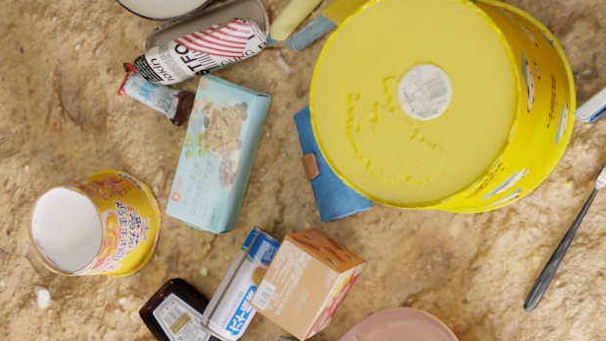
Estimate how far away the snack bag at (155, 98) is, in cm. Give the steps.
Endpoints: (122, 79), (190, 112)
Actual size ≈ 9.2 cm
Size in pixels = √((190 - 122)² + (112 - 79)²) = 76 px
Focal length ≈ 900 px
Depth = focal length × actual size / size in pixels = 900 × 9.2 / 76 = 108.9 cm
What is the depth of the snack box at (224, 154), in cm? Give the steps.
Endpoints: (236, 83), (195, 228)
Actual size ≈ 17.8 cm
Size in pixels = √((236 - 195)² + (228 - 83)²) = 151 px
Depth = focal length × actual size / size in pixels = 900 × 17.8 / 151 = 106.1 cm
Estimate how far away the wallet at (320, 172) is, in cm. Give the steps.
Endpoints: (295, 113), (361, 212)
Actual size ≈ 13.2 cm
Size in pixels = √((361 - 295)² + (212 - 113)²) = 119 px
Depth = focal length × actual size / size in pixels = 900 × 13.2 / 119 = 99.8 cm
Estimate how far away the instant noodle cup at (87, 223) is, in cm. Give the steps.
Endpoints: (29, 223), (161, 223)
Actual size ≈ 16.2 cm
Size in pixels = 161 - 29 = 132 px
Depth = focal length × actual size / size in pixels = 900 × 16.2 / 132 = 110.5 cm
